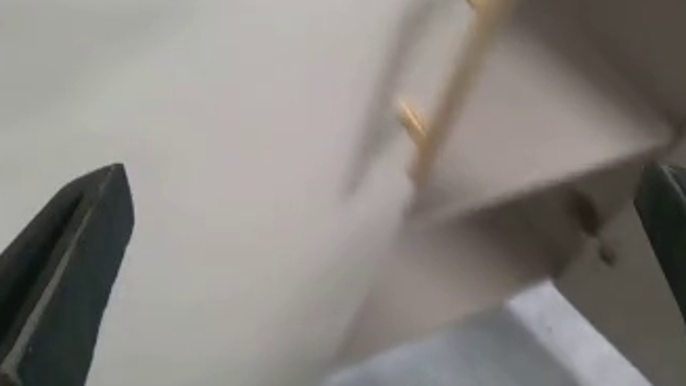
Which is the closer of the two, the point at 309,87 or the point at 475,271?
Answer: the point at 309,87
Please tell me whether the point at 458,55 or the point at 563,82 is farther from the camera.
Answer: the point at 563,82
Between the point at 458,55 and the point at 183,15, what's the distance?
Answer: approx. 7 inches
Who's farther from the camera here, the point at 181,301 or the point at 449,181?
Answer: the point at 449,181
In this image, is the point at 183,15 over 7.9 inches away from the camera? Answer yes or no.
Answer: yes
Estimate the true distance between the point at 563,82 and the point at 181,301.
Answer: approx. 19 inches
